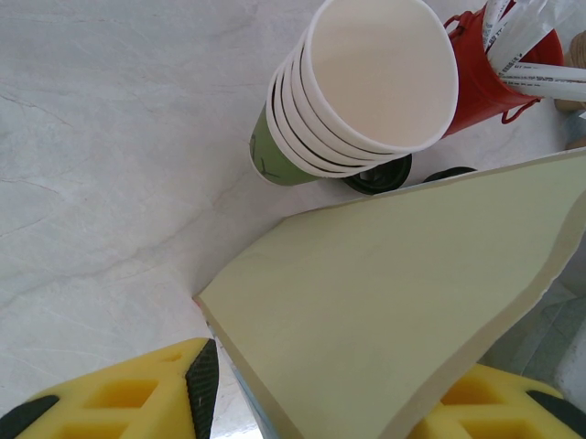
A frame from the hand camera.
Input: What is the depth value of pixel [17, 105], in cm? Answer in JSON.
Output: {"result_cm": 26.9}
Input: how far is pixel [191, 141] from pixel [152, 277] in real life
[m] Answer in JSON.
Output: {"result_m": 0.120}
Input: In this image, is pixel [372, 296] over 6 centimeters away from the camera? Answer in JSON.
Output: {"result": true}
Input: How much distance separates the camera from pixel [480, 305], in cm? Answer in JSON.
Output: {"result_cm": 6.5}
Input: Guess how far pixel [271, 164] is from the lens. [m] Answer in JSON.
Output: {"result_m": 0.273}
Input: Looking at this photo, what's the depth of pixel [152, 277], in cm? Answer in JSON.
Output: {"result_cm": 29.1}
